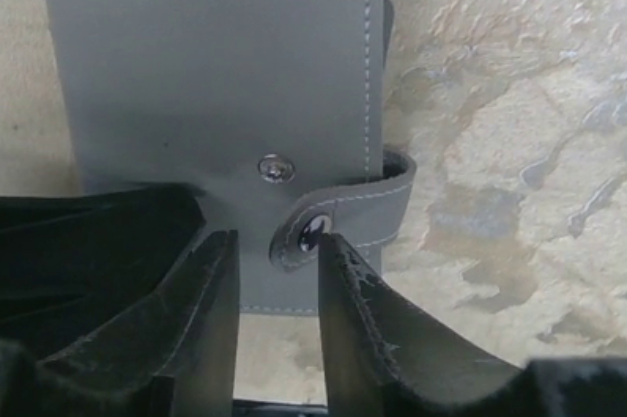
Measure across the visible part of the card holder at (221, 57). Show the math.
Real span: about 7.7 cm
Edge pixels: (74, 151), (380, 107)
Span in pixels = sqrt((380 - 74)^2 + (151 - 107)^2) = 309 px
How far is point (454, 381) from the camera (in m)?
0.068
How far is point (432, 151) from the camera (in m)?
0.177
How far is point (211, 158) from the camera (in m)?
0.168
